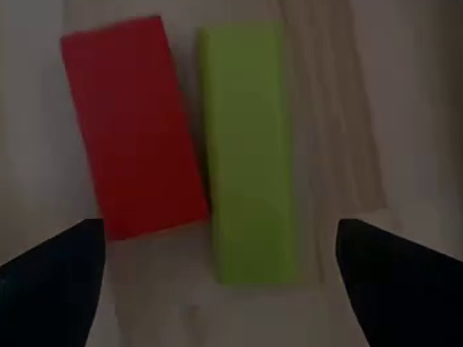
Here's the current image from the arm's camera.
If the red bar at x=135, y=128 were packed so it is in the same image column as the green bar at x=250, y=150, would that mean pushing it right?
yes
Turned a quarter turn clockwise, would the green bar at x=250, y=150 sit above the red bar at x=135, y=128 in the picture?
no
